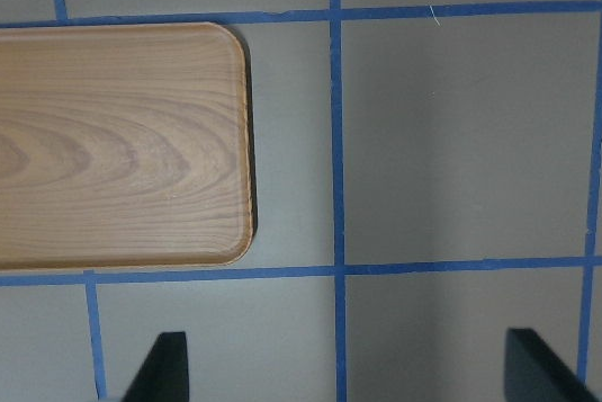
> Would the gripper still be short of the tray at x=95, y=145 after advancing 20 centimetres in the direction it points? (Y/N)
Y
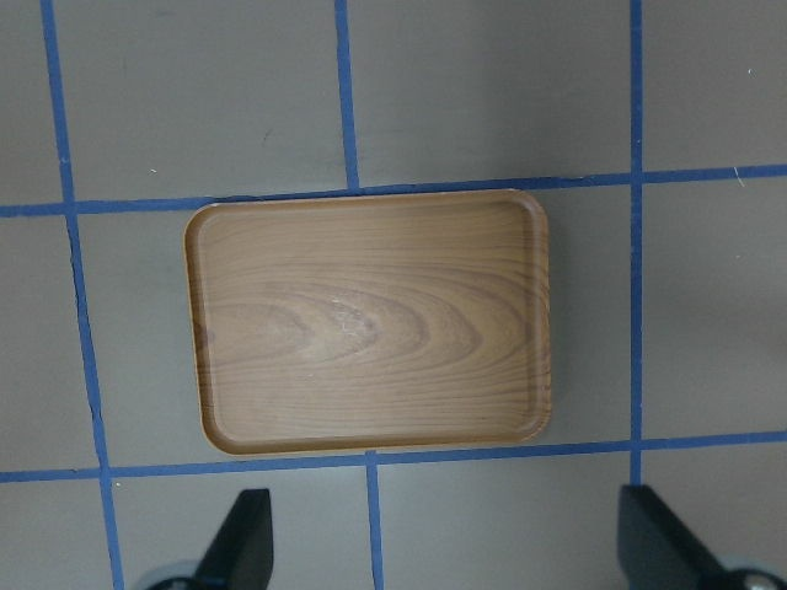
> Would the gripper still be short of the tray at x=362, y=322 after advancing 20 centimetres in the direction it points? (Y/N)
Y
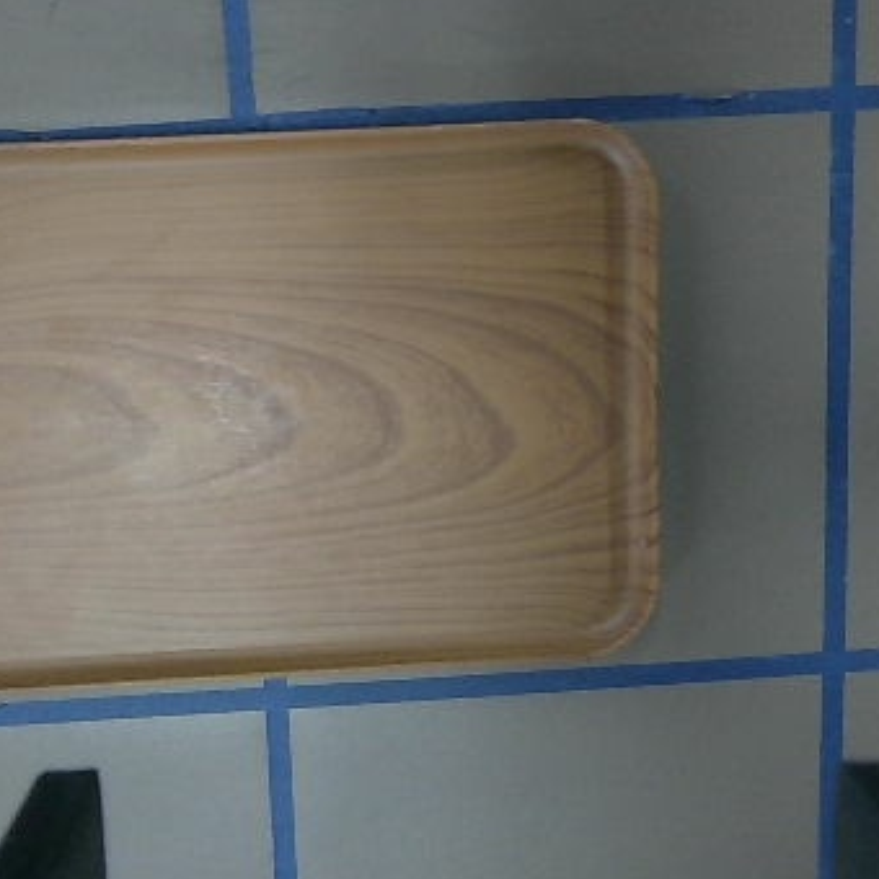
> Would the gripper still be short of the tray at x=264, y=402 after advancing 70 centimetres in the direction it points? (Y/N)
N
